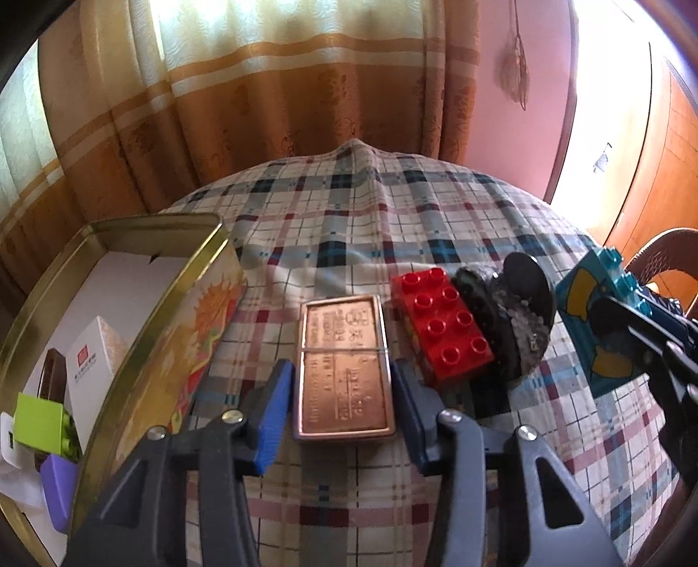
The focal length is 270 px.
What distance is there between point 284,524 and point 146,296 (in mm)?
169

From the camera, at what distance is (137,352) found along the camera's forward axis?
7.9cm

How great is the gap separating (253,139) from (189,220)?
43.3cm

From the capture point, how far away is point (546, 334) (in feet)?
0.319

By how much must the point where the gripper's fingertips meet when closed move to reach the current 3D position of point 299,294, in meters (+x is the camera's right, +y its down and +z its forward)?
(-0.026, -0.037, 0.032)

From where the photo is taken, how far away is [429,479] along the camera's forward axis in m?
0.092

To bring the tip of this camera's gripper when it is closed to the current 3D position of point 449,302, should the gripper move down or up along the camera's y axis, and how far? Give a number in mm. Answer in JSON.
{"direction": "up", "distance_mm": 33}

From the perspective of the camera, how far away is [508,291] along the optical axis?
0.393 ft

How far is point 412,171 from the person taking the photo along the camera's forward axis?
24.8cm

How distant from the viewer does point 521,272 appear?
4.55 inches

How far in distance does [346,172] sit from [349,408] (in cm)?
23.4

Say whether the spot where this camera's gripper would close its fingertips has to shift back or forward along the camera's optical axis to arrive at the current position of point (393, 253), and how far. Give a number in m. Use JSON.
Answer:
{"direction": "forward", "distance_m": 0.051}

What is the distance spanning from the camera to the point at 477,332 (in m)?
0.115

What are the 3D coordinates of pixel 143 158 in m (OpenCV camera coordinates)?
(-0.457, -0.323, 0.424)

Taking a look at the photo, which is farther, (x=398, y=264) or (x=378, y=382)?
(x=398, y=264)

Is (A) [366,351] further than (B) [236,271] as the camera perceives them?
No

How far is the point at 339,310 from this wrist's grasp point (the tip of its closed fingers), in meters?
0.029

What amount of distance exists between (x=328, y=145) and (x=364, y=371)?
0.509m

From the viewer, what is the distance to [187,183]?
49.0cm

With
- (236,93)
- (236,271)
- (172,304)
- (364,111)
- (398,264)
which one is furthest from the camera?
(364,111)

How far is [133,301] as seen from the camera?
0.154 metres

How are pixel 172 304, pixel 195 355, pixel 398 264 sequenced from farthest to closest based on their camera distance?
pixel 398 264 > pixel 195 355 > pixel 172 304

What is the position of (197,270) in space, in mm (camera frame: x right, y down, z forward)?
(-68, -14, 114)

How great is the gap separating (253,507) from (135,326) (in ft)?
0.444

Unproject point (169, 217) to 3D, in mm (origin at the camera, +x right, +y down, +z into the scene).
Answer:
(-114, -54, 145)

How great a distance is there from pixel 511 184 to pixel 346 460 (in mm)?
939

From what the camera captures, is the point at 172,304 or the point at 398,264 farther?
the point at 398,264
